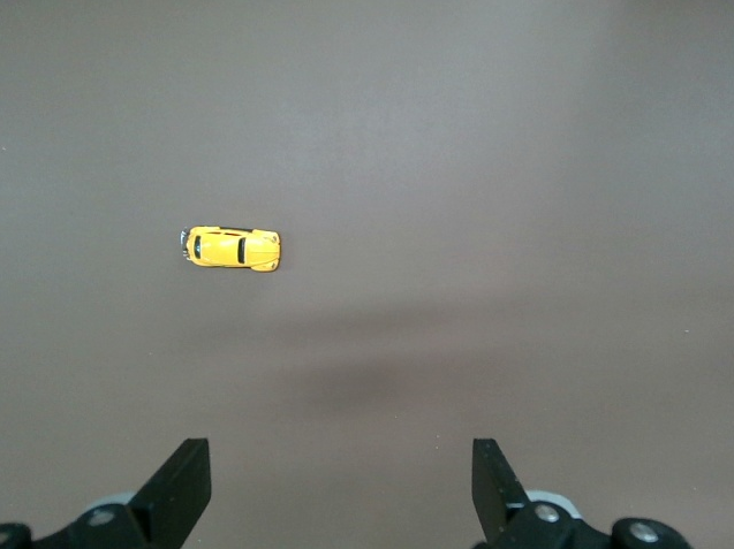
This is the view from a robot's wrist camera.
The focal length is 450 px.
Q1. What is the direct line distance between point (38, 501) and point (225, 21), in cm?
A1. 64.1 centimeters

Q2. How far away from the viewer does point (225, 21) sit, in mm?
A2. 492 millimeters

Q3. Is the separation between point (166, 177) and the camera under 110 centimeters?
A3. yes

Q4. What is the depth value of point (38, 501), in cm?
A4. 57.8 centimeters

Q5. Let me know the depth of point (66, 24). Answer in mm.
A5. 490 millimeters

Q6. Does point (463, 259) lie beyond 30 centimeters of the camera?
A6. yes

